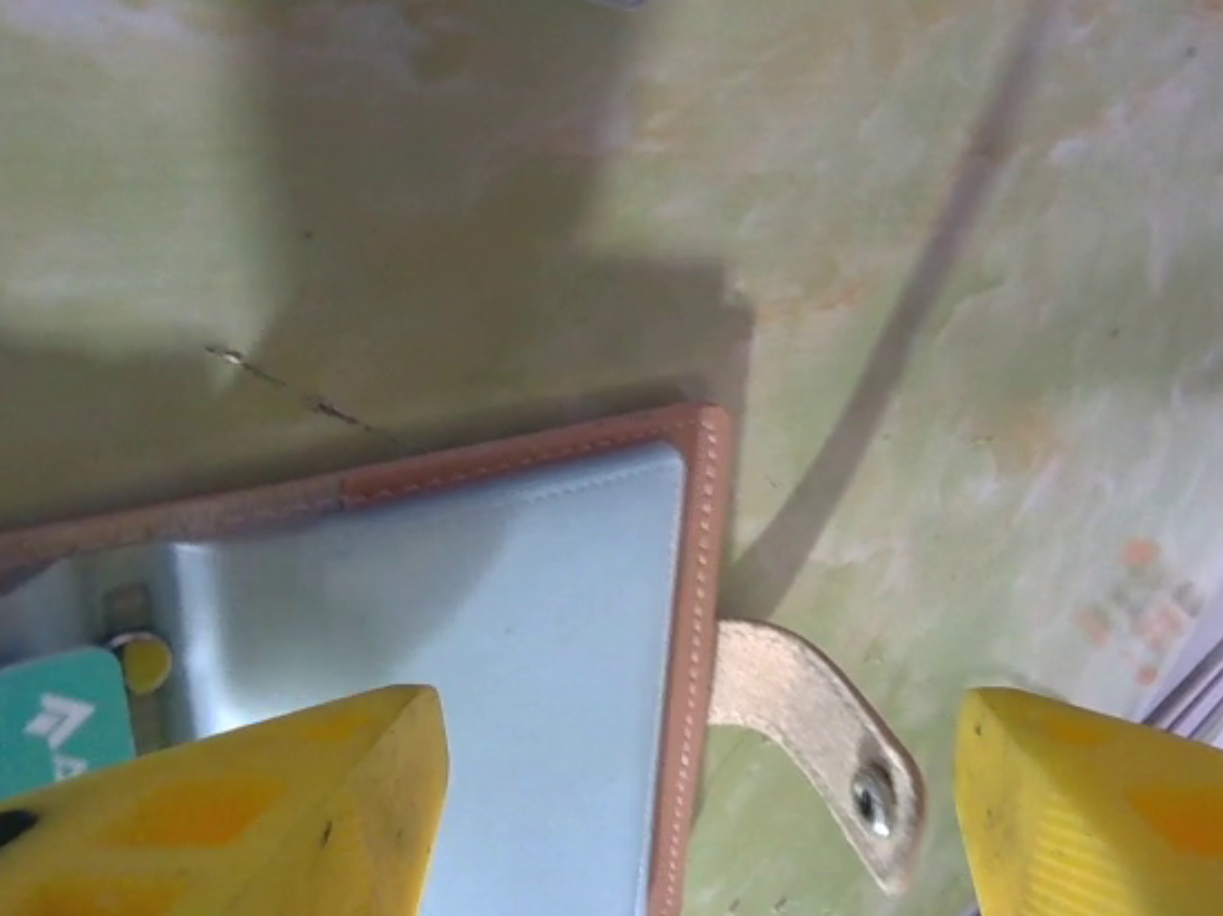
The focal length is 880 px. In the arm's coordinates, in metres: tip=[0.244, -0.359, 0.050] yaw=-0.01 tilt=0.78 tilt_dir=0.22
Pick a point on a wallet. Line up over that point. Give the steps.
Wallet: pixel (526, 576)
Where the gripper would land: (568, 588)
Gap right in the image: about -0.006 m
Gap up in the image: about 0.004 m
Image right, in the arm's axes = (cos(yaw), sin(yaw)) = (cos(-0.01), sin(-0.01)) = (1.000, -0.010)
Image up, in the arm's axes = (-sin(yaw), cos(yaw)) = (0.010, 1.000)
Move = gap right * image right + gap up * image up = -0.006 * (1.000, -0.010) + 0.004 * (0.010, 1.000) = (-0.006, 0.004) m
New position = tip + move = (0.244, -0.359) + (-0.006, 0.004) = (0.238, -0.355) m
Distance to move = sqrt((-0.006)^2 + 0.004^2) = 0.007 m
Lined up before moving (within 0.02 m)? 0.007 < 0.02, so yes
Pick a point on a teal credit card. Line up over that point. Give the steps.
Teal credit card: pixel (52, 716)
Where the gripper would land: (568, 588)
Gap right in the image: about -0.053 m
Gap up in the image: about 0.009 m, after correcting for the viewing angle (in raw pixels, the point is below the landing spot)
Image right, in the arm's axes = (cos(yaw), sin(yaw)) = (cos(-0.01), sin(-0.01)) = (1.000, -0.010)
Image up, in the arm's axes = (-sin(yaw), cos(yaw)) = (0.010, 1.000)
Move = gap right * image right + gap up * image up = -0.053 * (1.000, -0.010) + 0.009 * (0.010, 1.000) = (-0.053, 0.010) m
New position = tip + move = (0.244, -0.359) + (-0.053, 0.010) = (0.191, -0.349) m
Distance to move = sqrt((-0.053)^2 + 0.010^2) = 0.054 m
Lined up before moving (within 0.02 m)? 0.054 >= 0.02, so no
